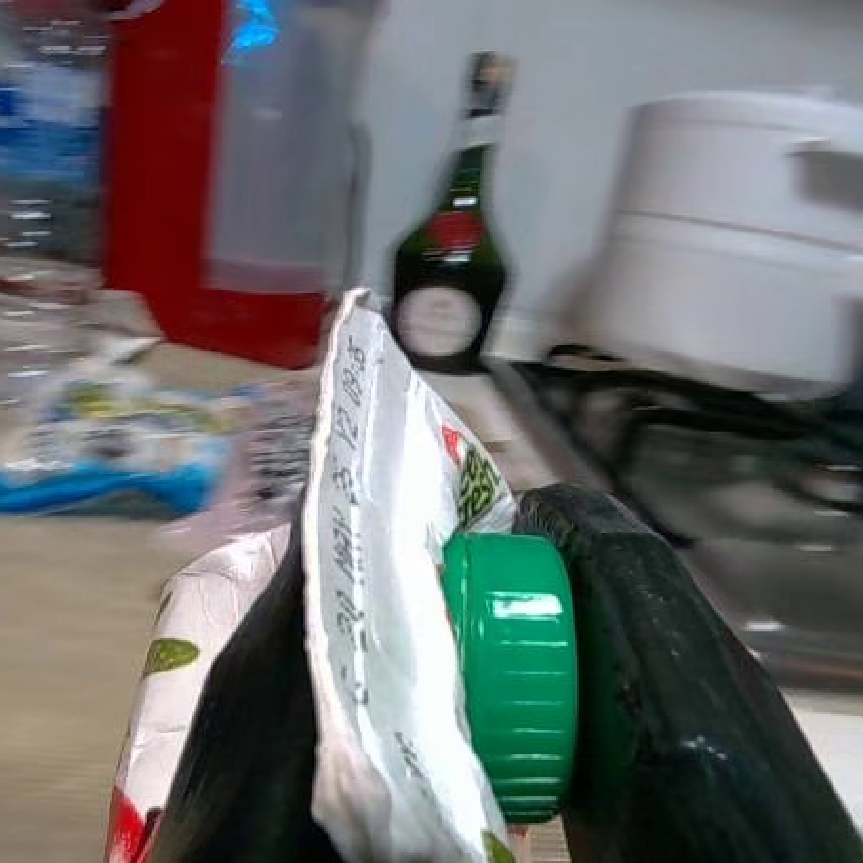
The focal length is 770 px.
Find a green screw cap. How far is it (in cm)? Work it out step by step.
Location: (513, 677)
Endpoints: (497, 534), (550, 821)
Apparent span = sqrt((550 - 497)^2 + (821 - 534)^2) = 292 px
Actual span: about 2.6 cm
Distance = focal length * actual span / apparent span = 770 * 2.6 / 292 = 6.9 cm
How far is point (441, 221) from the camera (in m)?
0.58
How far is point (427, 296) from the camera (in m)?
0.58
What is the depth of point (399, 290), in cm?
59.6
